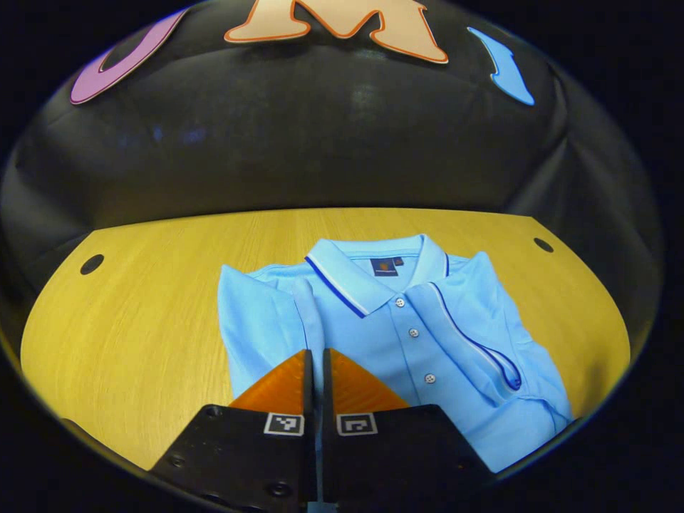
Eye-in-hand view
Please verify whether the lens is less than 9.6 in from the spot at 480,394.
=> yes
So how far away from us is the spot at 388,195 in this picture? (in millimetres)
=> Looks like 360 mm.
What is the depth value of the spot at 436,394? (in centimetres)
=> 12.3 cm or so.
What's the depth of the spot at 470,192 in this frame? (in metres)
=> About 0.372 m from the camera.
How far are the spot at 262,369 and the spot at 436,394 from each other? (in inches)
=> Somewhere around 4.8 in.
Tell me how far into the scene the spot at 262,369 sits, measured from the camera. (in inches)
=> Roughly 4.9 in.
